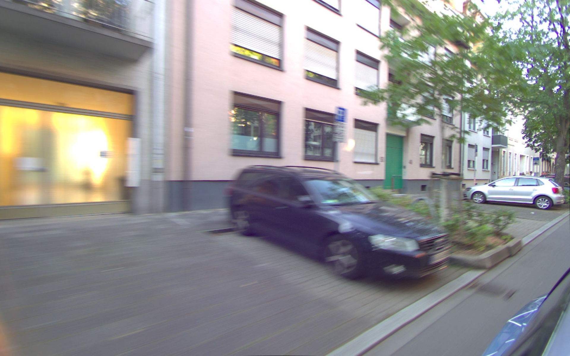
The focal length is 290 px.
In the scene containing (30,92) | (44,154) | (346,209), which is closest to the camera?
(346,209)

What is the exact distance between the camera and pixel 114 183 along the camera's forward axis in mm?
7509

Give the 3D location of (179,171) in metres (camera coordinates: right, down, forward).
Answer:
(-2.81, -0.09, 8.14)

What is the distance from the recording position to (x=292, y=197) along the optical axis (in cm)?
520

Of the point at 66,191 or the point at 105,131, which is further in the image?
the point at 105,131

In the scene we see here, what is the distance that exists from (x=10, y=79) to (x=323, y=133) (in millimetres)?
10163

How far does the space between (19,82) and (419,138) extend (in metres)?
18.0

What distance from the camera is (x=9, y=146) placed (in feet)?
20.2

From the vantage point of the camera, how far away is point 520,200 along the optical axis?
13748 mm

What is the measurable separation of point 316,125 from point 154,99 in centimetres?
854

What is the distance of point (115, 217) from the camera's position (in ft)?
23.2

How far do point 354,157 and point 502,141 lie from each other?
21.2m

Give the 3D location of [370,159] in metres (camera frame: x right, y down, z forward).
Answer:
(4.36, -0.70, 14.42)

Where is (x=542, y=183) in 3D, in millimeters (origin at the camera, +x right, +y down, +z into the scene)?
(11757, 394, 13264)

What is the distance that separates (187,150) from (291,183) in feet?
12.9

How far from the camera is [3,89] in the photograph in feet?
30.5

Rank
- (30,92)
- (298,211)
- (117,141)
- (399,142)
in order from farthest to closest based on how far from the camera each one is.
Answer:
1. (399,142)
2. (30,92)
3. (117,141)
4. (298,211)

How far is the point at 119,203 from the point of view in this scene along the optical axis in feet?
24.9

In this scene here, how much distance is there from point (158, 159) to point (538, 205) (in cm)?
1675

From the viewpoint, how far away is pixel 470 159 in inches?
903

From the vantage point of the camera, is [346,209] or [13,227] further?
[13,227]

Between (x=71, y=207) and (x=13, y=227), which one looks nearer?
(x=13, y=227)

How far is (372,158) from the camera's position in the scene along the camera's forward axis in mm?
14455
